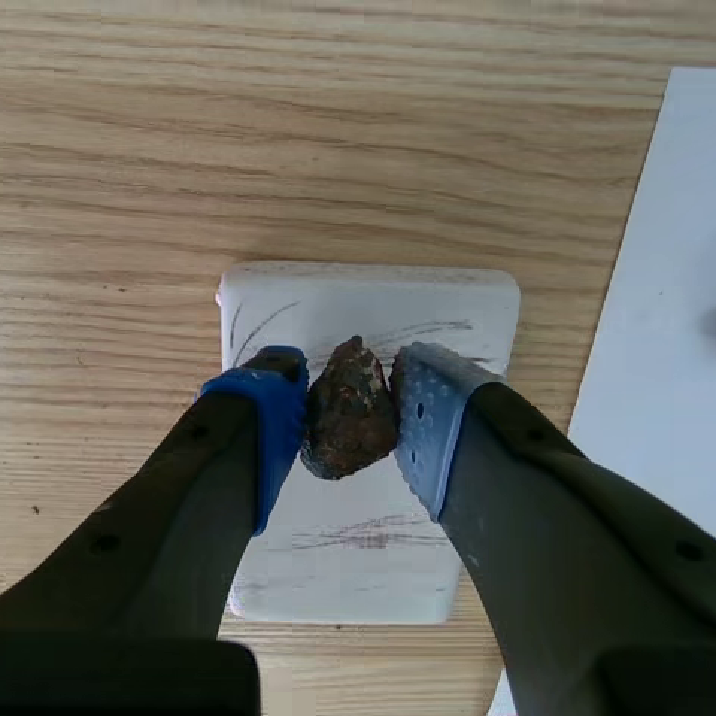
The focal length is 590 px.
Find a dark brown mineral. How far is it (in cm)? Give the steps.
Location: (349, 409)
Endpoints: (306, 407), (394, 407)
Size in the image = 394 - 306 = 88 px
True size: about 2.0 cm
Depth = focal length * true size / size in the image = 590 * 2.0 / 88 = 13.4 cm
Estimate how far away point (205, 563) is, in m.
0.092
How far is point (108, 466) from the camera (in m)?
0.156
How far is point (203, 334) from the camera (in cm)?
13.9
